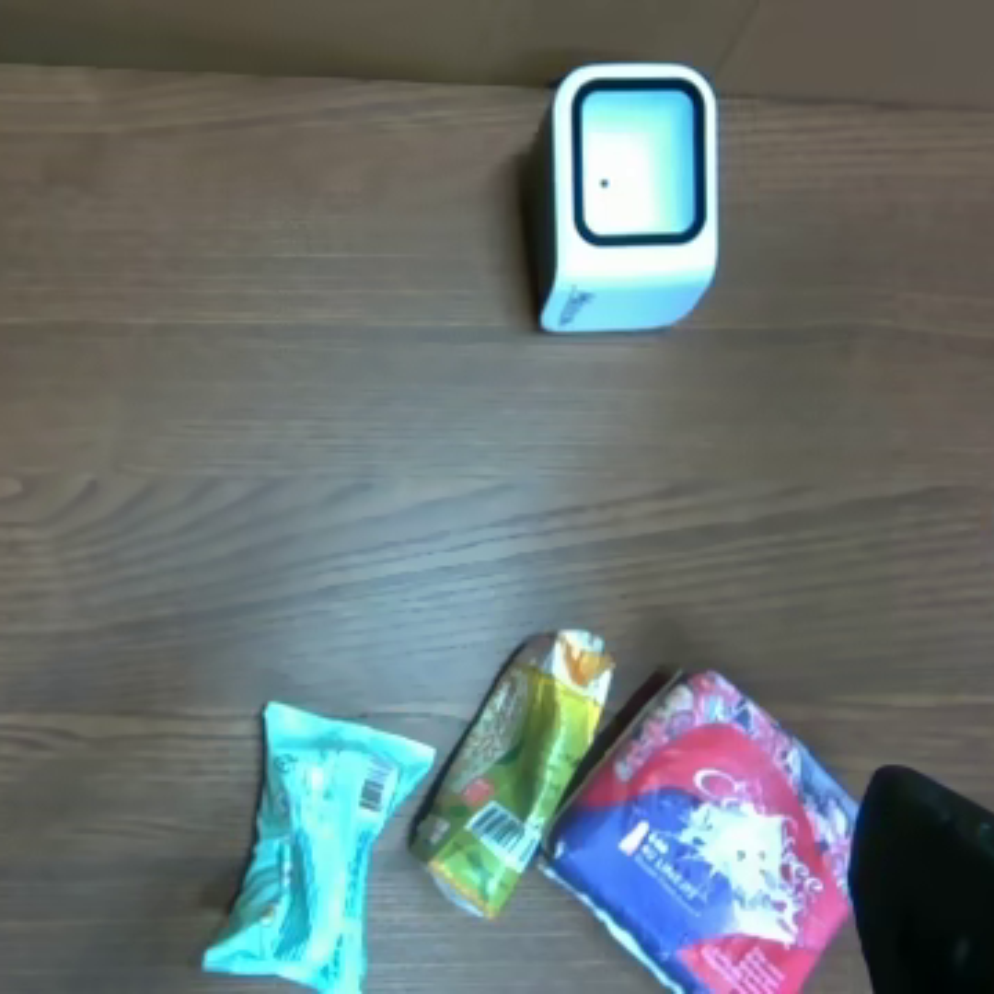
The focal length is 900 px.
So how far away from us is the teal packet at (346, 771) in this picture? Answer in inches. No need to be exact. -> Approx. 17 in
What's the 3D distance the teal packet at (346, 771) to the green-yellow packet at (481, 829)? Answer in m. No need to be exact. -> Approx. 0.07 m
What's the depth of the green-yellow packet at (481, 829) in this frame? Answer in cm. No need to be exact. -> Approx. 40 cm
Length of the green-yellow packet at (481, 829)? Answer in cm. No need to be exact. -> Approx. 14 cm
